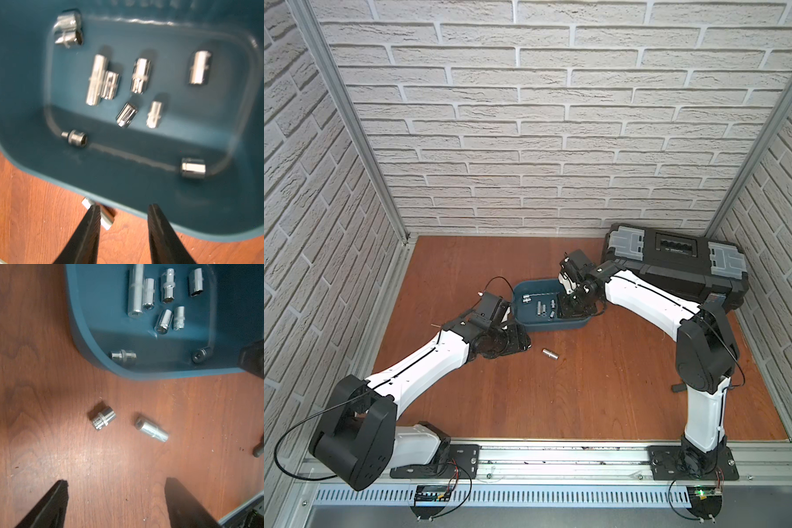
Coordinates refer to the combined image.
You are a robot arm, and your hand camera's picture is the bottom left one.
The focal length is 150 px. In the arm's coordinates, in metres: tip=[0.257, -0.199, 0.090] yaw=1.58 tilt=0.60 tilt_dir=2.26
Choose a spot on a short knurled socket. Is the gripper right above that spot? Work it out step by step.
Short knurled socket: pixel (102, 417)
Where the gripper would land: (85, 439)
Gap right in the image ≈ 0.014 m
Gap up in the image ≈ 0.025 m
Image right, in the arm's axes = (cos(yaw), sin(yaw)) = (cos(1.58), sin(1.58)) = (-0.009, 1.000)
Image up, in the arm's axes = (-sin(yaw), cos(yaw)) = (-1.000, -0.009)
Move = gap right · image right + gap up · image up = 0.014 · (-0.009, 1.000) + 0.025 · (-1.000, -0.009) = (-0.025, 0.014) m
Target = tip + move = (0.257, -0.199) + (-0.025, 0.014) = (0.232, -0.185) m
Length of the move = √((-0.025)² + 0.014²) = 0.029 m
Lined up (within 0.02 m)? 0.029 ≥ 0.02, so no
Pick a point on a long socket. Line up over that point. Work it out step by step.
Long socket: pixel (152, 429)
Where the gripper would land: (85, 439)
Gap right in the image ≈ 0.081 m
Gap up in the image ≈ 0.003 m
Image right, in the arm's axes = (cos(yaw), sin(yaw)) = (cos(1.58), sin(1.58)) = (-0.009, 1.000)
Image up, in the arm's axes = (-sin(yaw), cos(yaw)) = (-1.000, -0.009)
Move = gap right · image right + gap up · image up = 0.081 · (-0.009, 1.000) + 0.003 · (-1.000, -0.009) = (-0.004, 0.081) m
Target = tip + move = (0.257, -0.199) + (-0.004, 0.081) = (0.253, -0.118) m
Length of the move = √((-0.004)² + 0.081²) = 0.081 m
Lined up before the move (within 0.02 m)? 0.081 ≥ 0.02, so no
